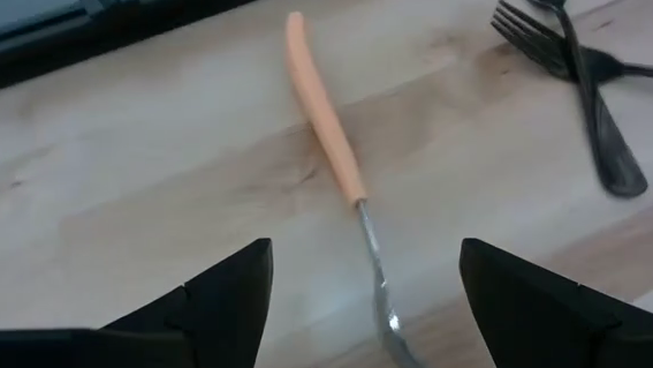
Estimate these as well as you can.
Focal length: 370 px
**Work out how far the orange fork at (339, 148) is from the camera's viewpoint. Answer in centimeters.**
16.6 centimeters

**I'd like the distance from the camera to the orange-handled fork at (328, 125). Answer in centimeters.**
17.0 centimeters

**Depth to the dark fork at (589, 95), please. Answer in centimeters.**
17.8 centimeters

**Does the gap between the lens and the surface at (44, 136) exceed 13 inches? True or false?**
false

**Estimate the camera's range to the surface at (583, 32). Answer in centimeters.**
19.8 centimeters

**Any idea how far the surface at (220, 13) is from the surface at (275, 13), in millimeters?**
33 millimeters

